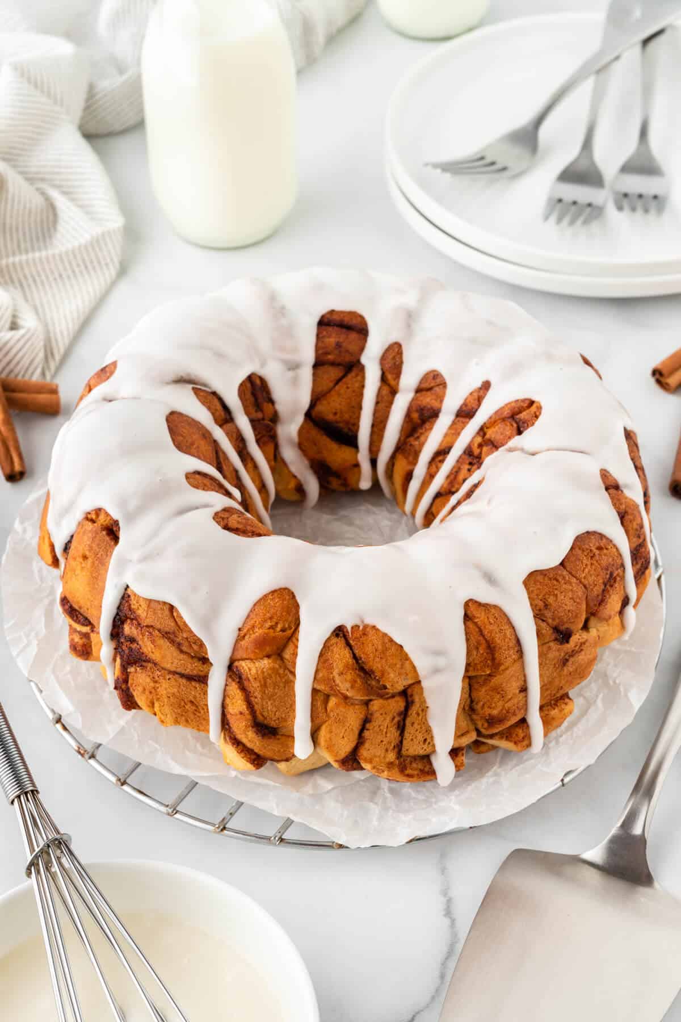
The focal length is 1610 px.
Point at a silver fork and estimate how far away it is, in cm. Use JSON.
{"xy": [643, 163], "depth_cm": 86.5}
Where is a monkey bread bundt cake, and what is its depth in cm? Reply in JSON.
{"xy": [346, 609], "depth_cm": 59.6}
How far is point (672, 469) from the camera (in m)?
0.756
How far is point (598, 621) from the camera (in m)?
0.630
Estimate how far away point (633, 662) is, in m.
0.657
